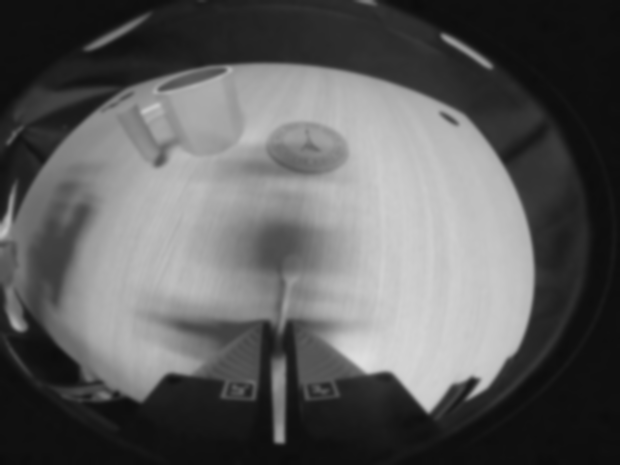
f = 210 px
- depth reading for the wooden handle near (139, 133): 11 cm
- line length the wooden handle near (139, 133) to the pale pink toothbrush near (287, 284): 19 cm
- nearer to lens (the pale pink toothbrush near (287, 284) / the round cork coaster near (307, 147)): the pale pink toothbrush
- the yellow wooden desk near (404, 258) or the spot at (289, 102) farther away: the spot at (289, 102)
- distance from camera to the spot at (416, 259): 17 cm
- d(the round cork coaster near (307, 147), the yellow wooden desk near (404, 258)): 16 cm
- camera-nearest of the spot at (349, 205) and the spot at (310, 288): the spot at (310, 288)
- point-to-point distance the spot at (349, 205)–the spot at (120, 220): 23 cm
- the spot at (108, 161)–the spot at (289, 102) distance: 29 cm
